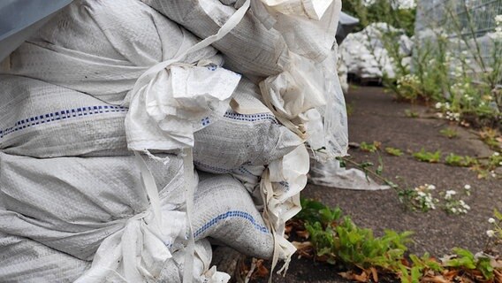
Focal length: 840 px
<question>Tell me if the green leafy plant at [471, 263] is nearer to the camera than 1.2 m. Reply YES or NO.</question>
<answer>NO</answer>
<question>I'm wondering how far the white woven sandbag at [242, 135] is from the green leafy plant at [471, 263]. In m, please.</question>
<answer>1.04 m</answer>
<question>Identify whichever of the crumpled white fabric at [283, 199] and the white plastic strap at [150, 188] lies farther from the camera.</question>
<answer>the crumpled white fabric</answer>
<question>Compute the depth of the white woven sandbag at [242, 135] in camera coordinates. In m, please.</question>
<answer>2.00 m</answer>
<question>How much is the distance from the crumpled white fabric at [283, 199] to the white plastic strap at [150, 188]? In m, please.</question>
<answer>0.55 m</answer>
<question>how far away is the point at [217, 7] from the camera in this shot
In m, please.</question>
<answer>1.89 m</answer>
